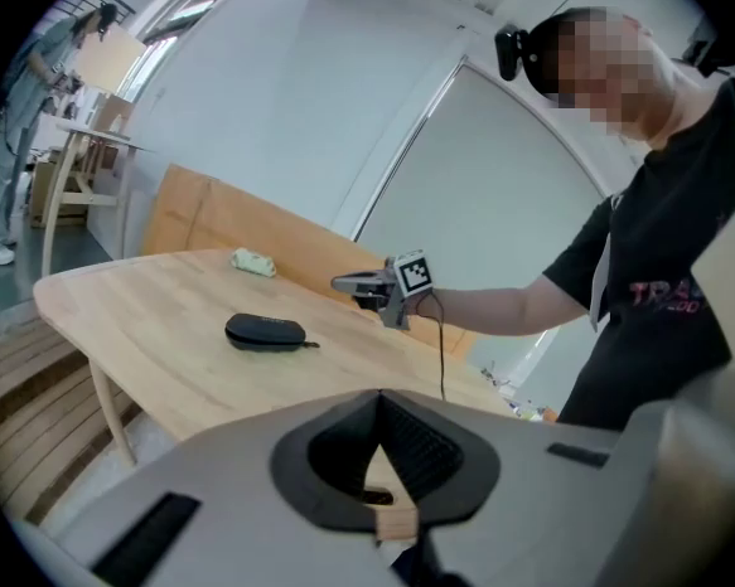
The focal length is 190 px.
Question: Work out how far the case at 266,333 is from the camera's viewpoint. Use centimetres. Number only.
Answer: 34.7

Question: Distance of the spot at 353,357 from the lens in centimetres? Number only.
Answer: 50.5

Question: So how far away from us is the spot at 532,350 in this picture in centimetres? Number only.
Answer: 119.9

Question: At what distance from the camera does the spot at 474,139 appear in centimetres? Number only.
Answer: 86.3

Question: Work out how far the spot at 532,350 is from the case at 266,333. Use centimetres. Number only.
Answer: 179.3

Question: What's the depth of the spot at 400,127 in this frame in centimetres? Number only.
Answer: 70.9

